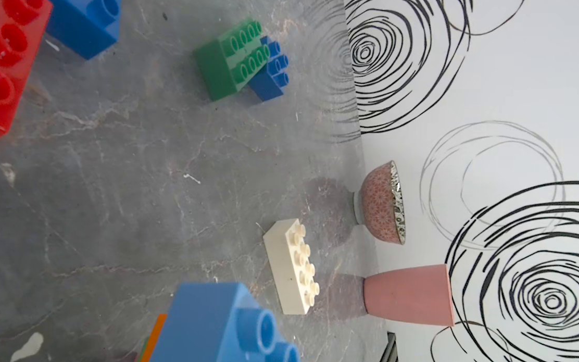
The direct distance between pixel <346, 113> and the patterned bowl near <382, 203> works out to 162 millimetres.
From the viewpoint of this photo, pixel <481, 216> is 681 millimetres away.
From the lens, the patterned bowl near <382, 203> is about 522 millimetres away.
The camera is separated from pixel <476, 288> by 675 millimetres.
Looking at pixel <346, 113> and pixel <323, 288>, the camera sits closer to pixel <323, 288>.
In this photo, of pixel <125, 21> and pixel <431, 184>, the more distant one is pixel <431, 184>.
